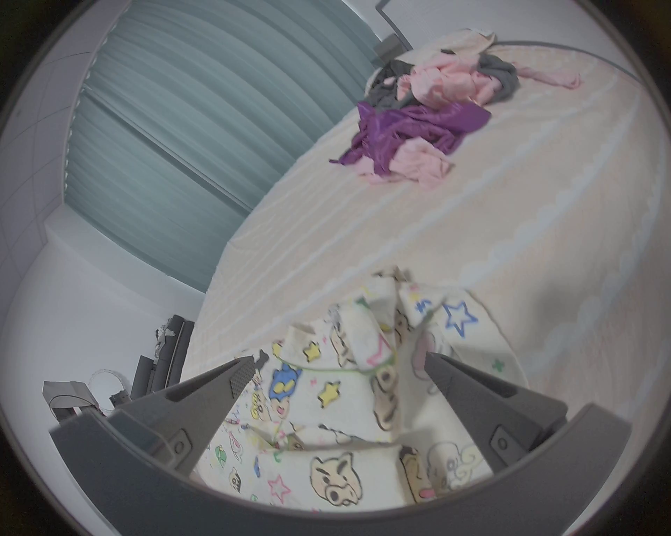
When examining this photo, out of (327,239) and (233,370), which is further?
(327,239)

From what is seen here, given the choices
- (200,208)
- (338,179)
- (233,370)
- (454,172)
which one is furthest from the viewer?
(200,208)

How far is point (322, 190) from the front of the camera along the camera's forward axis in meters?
0.42

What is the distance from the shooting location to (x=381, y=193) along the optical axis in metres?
0.25

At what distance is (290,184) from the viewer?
2.409 feet

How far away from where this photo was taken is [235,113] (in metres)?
0.95

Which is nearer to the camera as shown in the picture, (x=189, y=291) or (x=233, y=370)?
(x=233, y=370)

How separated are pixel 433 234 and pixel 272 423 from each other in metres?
0.28

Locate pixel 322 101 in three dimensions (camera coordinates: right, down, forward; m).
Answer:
(-0.089, -1.193, 1.007)

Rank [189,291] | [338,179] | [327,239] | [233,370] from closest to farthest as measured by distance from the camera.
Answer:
[233,370]
[327,239]
[338,179]
[189,291]

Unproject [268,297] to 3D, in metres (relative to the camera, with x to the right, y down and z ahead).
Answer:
(-0.125, 0.056, 0.328)

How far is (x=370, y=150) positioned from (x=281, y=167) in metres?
1.29

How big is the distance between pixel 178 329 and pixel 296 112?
8.410 ft

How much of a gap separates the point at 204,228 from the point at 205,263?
48.5cm

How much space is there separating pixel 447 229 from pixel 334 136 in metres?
0.78

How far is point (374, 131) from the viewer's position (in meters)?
0.26

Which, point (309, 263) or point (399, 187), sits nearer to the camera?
point (399, 187)

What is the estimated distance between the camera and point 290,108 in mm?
1008

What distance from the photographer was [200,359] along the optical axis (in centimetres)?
48.8

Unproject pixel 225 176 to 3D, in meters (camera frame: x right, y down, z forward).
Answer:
(-0.905, -0.760, 1.262)

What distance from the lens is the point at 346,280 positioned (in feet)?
0.70

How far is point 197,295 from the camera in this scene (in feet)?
6.81

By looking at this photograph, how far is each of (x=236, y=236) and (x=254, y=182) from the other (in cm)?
50.8
